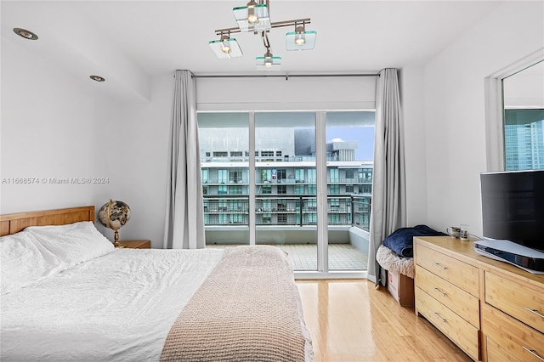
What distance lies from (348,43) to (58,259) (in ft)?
10.7

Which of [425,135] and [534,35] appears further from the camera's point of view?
[425,135]

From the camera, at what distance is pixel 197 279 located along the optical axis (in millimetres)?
1943

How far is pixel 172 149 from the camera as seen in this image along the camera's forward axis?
364 centimetres

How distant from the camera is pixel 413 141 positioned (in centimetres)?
359

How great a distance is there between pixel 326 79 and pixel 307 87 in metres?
0.28

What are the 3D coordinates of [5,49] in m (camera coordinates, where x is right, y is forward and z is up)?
(-2.06, 2.22, 1.02)

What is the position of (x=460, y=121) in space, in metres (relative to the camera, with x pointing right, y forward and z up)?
(1.95, 2.96, 0.62)

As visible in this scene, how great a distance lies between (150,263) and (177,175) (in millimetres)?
1478

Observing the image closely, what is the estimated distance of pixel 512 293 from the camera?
1.72 meters

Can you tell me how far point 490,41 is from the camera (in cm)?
254

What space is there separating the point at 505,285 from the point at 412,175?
1.98m

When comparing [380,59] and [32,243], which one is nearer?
[32,243]

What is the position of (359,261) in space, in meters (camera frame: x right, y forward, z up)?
(1.22, 4.01, -1.12)

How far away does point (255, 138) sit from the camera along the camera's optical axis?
3.97 m

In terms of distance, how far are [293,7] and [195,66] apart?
5.32ft

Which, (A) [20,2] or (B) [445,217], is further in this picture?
(B) [445,217]

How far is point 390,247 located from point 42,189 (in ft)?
11.6

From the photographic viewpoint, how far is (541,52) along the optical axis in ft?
7.00

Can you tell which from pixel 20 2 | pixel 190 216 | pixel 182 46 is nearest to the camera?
pixel 20 2

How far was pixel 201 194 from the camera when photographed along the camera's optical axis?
12.2ft

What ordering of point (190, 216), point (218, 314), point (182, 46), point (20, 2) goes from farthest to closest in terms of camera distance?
1. point (190, 216)
2. point (182, 46)
3. point (20, 2)
4. point (218, 314)

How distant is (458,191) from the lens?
3.01 meters
